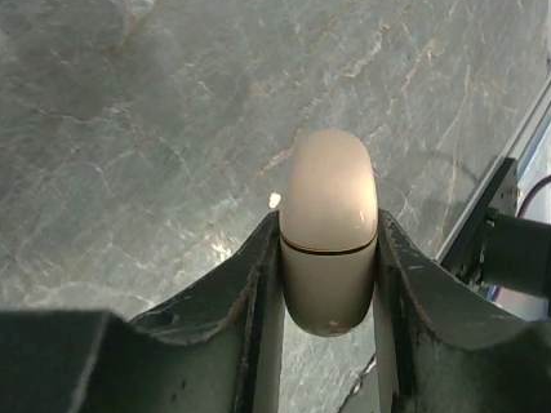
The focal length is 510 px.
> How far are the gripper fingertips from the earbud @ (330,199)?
I'd put it at 35 mm.
